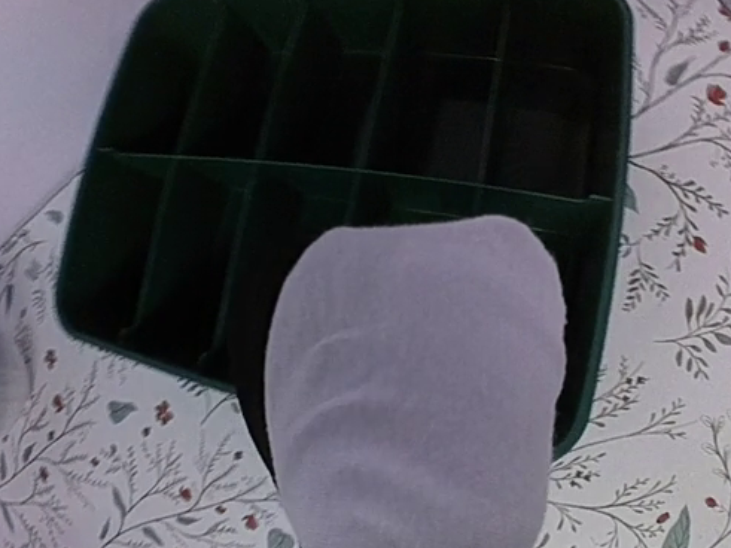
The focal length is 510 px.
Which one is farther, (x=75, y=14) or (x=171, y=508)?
(x=171, y=508)

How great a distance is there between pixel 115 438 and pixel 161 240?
181mm

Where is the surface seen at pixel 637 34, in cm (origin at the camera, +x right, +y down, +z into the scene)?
(17.6, -16.0, 27.6)

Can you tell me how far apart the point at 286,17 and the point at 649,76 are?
0.234 m

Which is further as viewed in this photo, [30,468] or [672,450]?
[30,468]

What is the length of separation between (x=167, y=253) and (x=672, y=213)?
0.298m

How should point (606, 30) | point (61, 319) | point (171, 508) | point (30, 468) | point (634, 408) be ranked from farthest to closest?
1. point (30, 468)
2. point (171, 508)
3. point (61, 319)
4. point (634, 408)
5. point (606, 30)

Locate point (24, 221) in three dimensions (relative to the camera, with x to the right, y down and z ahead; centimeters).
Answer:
(-33.8, -5.5, 42.5)

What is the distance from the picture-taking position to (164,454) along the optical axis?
0.336 m

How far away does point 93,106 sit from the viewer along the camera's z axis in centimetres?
35.8

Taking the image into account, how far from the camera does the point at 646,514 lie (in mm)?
236

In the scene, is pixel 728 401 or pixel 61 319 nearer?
pixel 728 401

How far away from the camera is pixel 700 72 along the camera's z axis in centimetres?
26.0

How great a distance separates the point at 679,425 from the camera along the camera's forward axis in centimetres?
23.9

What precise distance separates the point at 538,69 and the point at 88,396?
0.412 m

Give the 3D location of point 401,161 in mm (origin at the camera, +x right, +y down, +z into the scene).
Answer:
(20, -65, 290)

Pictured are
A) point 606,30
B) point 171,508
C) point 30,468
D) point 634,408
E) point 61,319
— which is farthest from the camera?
point 30,468

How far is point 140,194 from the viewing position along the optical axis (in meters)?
0.318

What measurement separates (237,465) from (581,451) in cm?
21.8

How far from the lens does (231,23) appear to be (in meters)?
0.296

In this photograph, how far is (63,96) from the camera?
332 mm

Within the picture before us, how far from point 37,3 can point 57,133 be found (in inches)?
5.18

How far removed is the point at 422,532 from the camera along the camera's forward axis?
5.9 centimetres
